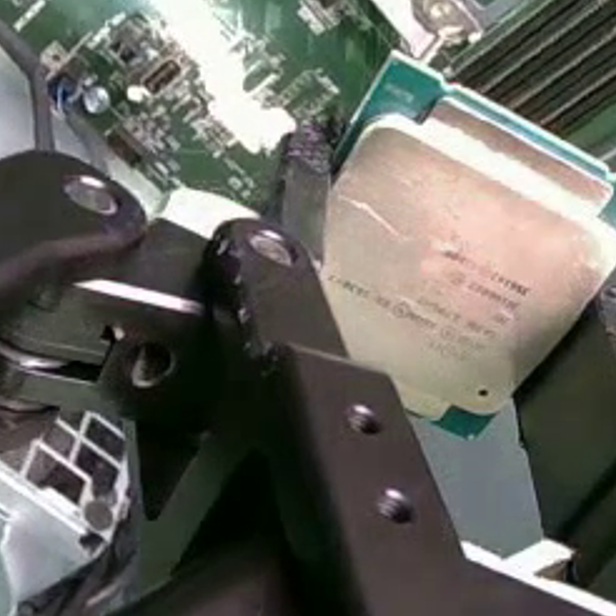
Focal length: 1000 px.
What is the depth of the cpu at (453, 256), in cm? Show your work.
True span ≈ 4.3 cm
Endpoints: (330, 187), (572, 323)
Span in the image = √((572 − 330)² + (323 − 187)²) = 278 px
Depth = focal length × true span ÷ span in the image = 1000 × 4.3 ÷ 278 = 15.5 cm
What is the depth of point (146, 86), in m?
0.300
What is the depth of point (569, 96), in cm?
30.1
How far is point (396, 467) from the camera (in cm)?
8.6
